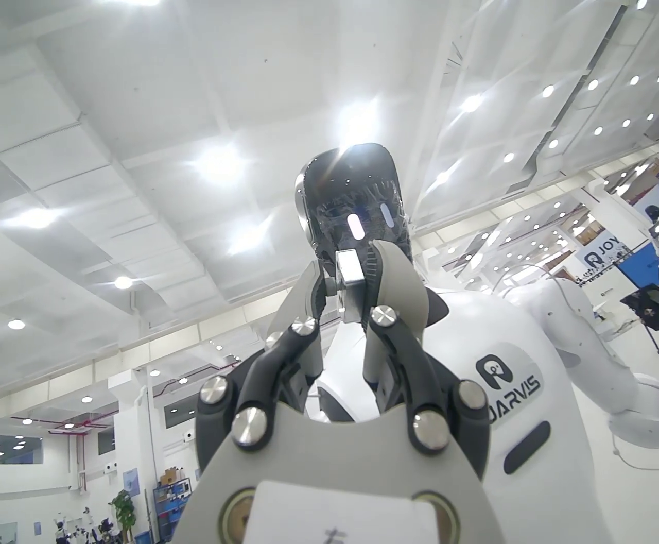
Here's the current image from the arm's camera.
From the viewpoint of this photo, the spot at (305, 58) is two hundred seventy-eight centimetres away.
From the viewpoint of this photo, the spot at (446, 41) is two hundred ninety-seven centimetres away.
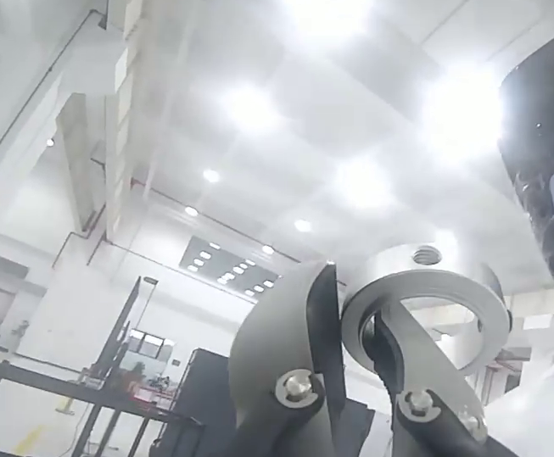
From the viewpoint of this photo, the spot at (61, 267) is seven hundred twenty-three centimetres away.
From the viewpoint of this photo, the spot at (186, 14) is five hundred eighty-eight centimetres away.
